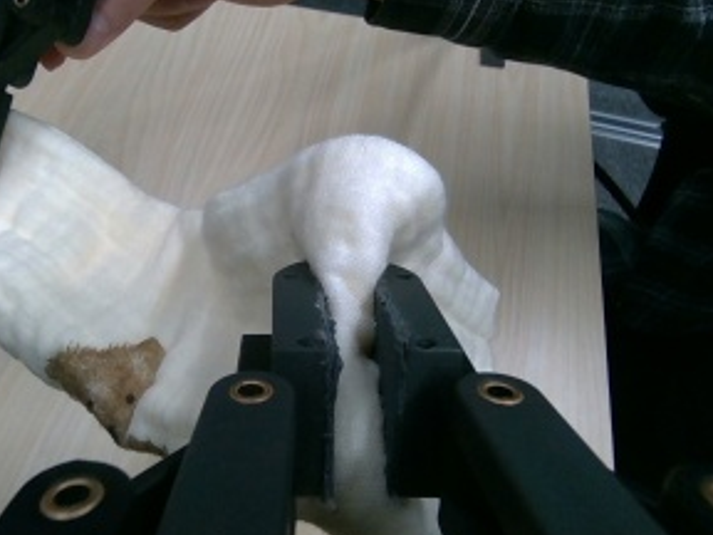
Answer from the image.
Q1. depth of the brown stain at (110, 377)
A1. Its depth is about 12.8 cm.

Q2. Is the point at (526, 325) or is the point at (241, 424) the farther one from the camera?
A2. That's the point at (526, 325).

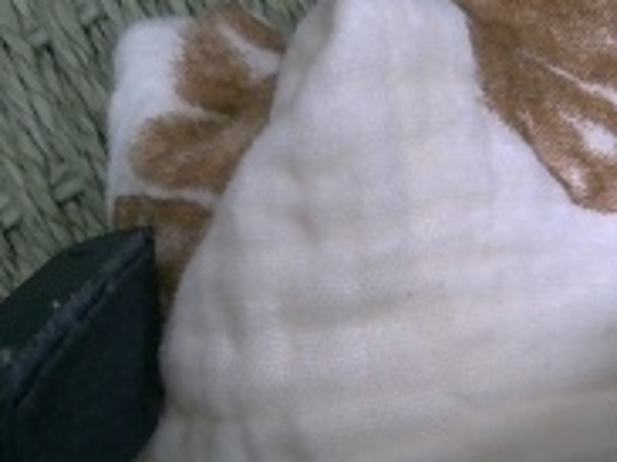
Q3. depth of the point at (126, 349)
A3. Its depth is about 8.8 cm.

Q4. Is the point at (305, 150) or is the point at (38, 335) the farther one from the camera?
A4. That's the point at (305, 150).

